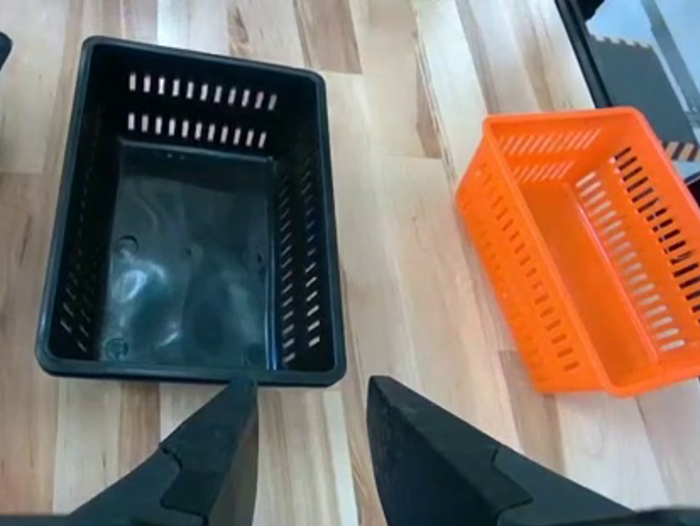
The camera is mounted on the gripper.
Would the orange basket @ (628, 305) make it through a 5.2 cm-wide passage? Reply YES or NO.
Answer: NO
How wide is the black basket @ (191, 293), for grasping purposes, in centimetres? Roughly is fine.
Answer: Around 11 cm across.
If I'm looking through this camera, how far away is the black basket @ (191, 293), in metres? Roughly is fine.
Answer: The black basket @ (191, 293) sits about 0.27 m away.
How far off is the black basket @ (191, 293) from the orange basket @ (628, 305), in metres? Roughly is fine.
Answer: Best guess: 0.26 m.
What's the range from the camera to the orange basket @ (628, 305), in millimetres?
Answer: The depth is 331 mm.
